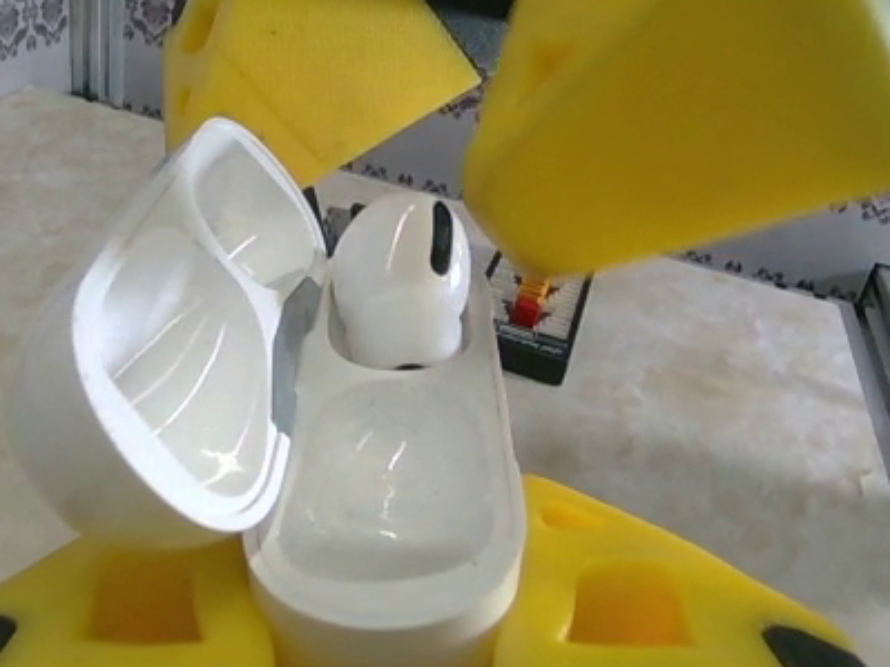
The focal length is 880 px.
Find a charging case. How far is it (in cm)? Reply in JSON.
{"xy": [393, 547], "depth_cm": 6.5}
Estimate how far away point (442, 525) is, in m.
0.07
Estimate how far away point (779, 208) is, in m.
0.07
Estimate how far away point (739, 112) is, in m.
0.07
